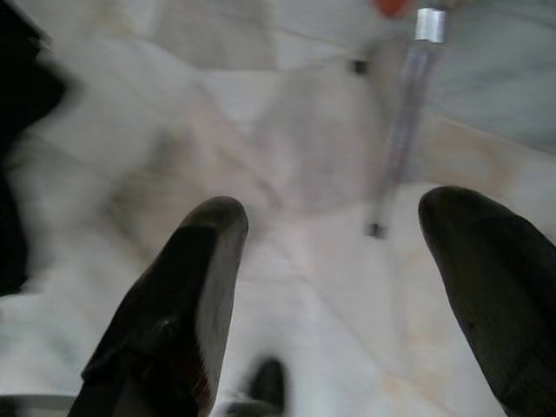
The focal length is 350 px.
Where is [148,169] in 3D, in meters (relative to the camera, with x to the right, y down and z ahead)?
(-0.302, -0.082, 0.808)

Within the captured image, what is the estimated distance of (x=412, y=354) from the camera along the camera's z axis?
24.49 inches

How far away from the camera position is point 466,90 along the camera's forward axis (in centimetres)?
82.1

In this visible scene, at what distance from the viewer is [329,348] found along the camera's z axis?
0.63m

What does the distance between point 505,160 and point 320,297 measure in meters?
0.53

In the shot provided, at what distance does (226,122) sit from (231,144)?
0.185 feet

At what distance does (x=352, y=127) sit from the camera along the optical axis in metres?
0.78

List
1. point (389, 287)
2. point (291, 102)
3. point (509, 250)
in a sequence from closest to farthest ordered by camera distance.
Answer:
point (509, 250)
point (389, 287)
point (291, 102)

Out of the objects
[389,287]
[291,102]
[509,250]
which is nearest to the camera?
[509,250]

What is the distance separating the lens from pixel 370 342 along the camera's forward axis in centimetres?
63.1

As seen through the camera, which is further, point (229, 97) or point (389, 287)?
point (229, 97)

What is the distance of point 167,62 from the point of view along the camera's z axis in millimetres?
834

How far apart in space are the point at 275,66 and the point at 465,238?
0.81 metres

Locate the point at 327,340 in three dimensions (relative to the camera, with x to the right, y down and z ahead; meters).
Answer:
(0.089, 0.245, 0.636)

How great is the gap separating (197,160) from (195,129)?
0.07 m

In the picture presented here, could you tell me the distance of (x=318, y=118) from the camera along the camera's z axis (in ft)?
2.57

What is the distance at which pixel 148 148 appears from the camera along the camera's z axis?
81.3cm

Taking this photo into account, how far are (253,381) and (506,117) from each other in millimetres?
795

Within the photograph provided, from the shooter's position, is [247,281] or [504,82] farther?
[504,82]

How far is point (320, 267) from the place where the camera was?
66.8cm

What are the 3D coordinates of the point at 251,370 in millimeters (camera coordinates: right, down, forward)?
(-49, 298, 631)

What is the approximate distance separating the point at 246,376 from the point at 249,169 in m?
0.41
